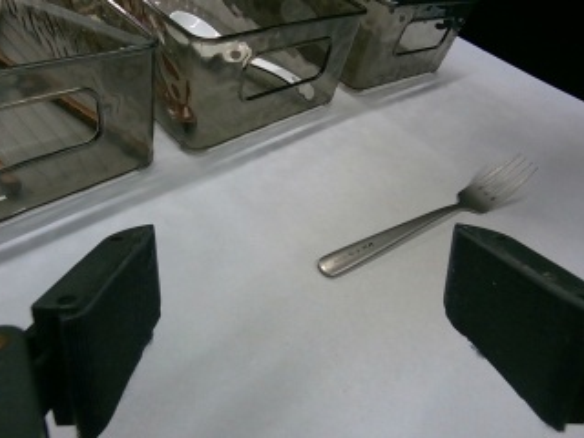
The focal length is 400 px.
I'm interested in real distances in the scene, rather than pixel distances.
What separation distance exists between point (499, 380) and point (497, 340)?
0.468 ft

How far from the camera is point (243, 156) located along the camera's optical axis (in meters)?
0.27

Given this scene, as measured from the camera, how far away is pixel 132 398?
0.490 ft

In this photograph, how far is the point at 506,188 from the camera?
0.28m

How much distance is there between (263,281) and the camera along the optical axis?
0.20 meters

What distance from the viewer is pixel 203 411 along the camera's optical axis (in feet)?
0.50

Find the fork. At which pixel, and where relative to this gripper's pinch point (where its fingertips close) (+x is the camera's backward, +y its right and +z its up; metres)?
(422,223), offset (-0.147, 0.080, 0.005)

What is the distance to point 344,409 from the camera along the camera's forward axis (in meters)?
0.17

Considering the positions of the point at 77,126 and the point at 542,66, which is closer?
the point at 77,126

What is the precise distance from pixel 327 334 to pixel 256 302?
0.123 ft

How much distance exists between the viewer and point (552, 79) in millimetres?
548

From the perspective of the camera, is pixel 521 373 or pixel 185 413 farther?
pixel 185 413

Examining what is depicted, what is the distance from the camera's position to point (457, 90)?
42.5 cm

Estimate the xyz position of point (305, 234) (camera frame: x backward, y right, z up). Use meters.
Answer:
(-0.232, 0.007, -0.009)

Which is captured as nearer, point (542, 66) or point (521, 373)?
point (521, 373)

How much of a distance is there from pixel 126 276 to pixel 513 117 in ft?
1.43

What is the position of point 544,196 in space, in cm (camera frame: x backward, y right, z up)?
(-32.5, 20.1, 1.8)

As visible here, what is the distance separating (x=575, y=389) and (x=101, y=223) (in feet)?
0.65
